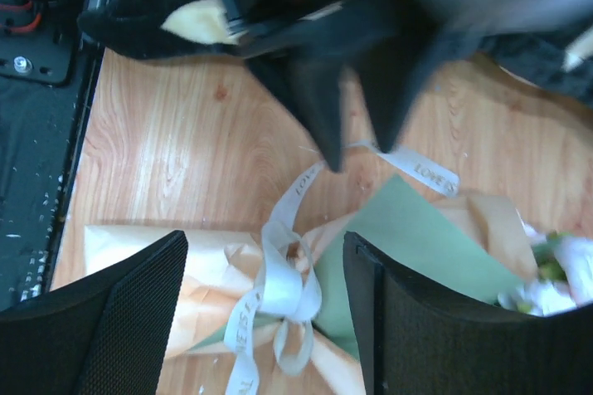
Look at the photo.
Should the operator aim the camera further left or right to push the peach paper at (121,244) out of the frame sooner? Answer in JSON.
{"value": "right"}
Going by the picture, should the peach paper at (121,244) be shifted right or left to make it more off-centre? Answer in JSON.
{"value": "left"}
